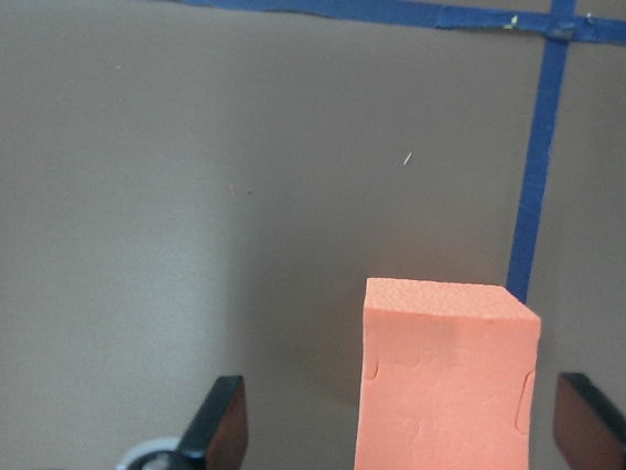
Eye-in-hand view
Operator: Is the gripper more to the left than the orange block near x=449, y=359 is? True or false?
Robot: true
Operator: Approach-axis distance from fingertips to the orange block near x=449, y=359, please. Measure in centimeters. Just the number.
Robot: 1.2
